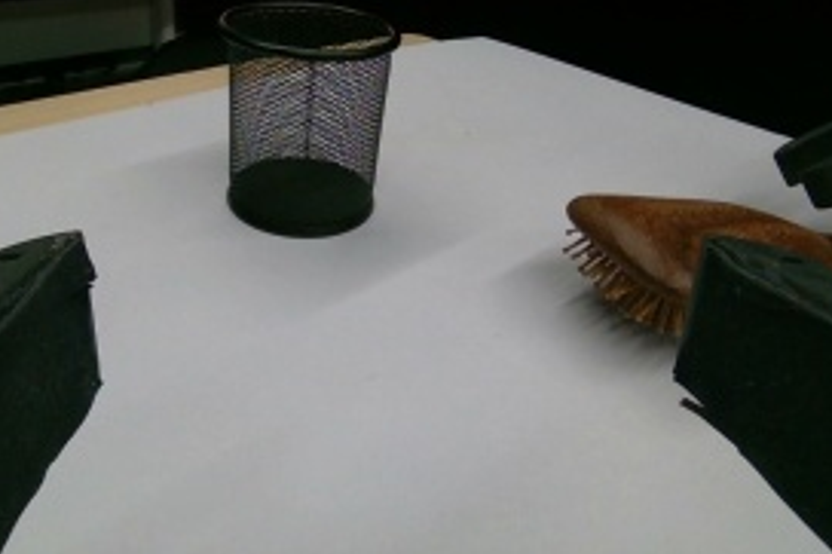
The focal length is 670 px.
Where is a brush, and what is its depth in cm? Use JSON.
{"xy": [634, 249], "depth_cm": 28.9}
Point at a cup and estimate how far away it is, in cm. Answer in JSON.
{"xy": [328, 111], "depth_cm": 31.4}
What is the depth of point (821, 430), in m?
0.075
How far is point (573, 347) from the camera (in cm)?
29.7
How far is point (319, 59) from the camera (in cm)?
29.3
